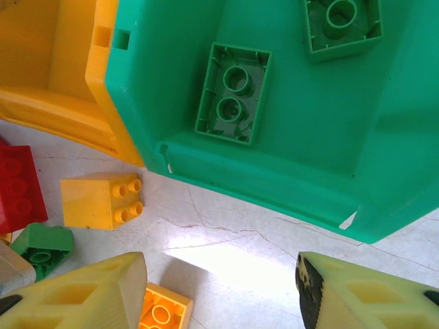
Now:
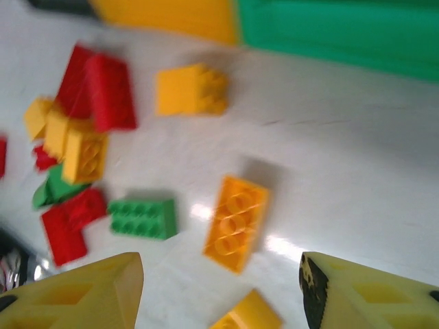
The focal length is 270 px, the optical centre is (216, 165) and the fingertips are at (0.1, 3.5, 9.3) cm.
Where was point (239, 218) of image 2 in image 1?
[162, 327]
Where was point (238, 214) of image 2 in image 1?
[161, 324]
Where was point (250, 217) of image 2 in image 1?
[174, 322]
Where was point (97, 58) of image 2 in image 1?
out of view
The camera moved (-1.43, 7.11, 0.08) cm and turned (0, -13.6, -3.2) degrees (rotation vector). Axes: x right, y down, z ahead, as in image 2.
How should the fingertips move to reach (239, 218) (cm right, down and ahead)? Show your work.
Match in image 1: (162, 327)
Lens distortion: small
Corrected for the turn = (162, 327) rotated by (0, 13.6, 3.2) degrees = (218, 322)
Disparity in y = 322 - 218 = 104 px
Pixels from centre = 322 - 165 = 157 px
Depth = (focal length * move down - pixels from centre * move ahead) / disparity = (270 * 7.11 - 157 * 0.08) / 104 = (1919.7 - 12.56) / 104 = 1907.14 / 104 = 18.3 cm
Right of the camera = (x - centre x) * depth / focal length = (239 - 216) * 18.3 / 270 = 1.6 cm
Down from the camera = (y - centre y) * depth / focal length = (218 - 165) * 18.3 / 270 = 3.6 cm
From the fingertips = (right, down, depth) - fingertips = (1.6, 3.6, 18.3) - (0.1, 3.5, 9.3) = (1.5, 0.1, 9.0) cm
Between the fingers? no
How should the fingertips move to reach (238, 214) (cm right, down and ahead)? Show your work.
Match in image 1: (161, 324)
Lens distortion: small
Corrected for the turn = (161, 324) rotated by (0, 13.6, 3.2) degrees = (217, 319)
Disparity in y = 319 - 214 = 105 px
Pixels from centre = 319 - 165 = 154 px
Depth = (focal length * move down - pixels from centre * move ahead) / disparity = (270 * 7.11 - 154 * 0.08) / 105 = (1919.7 - 12.32) / 105 = 1907.38 / 105 = 18.2 cm
Right of the camera = (x - centre x) * depth / focal length = (238 - 216) * 18.2 / 270 = 1.5 cm
Down from the camera = (y - centre y) * depth / focal length = (214 - 165) * 18.2 / 270 = 3.3 cm
From the fingertips = (right, down, depth) - fingertips = (1.5, 3.3, 18.2) - (0.1, 3.5, 9.3) = (1.4, -0.2, 8.9) cm
Between the fingers? no
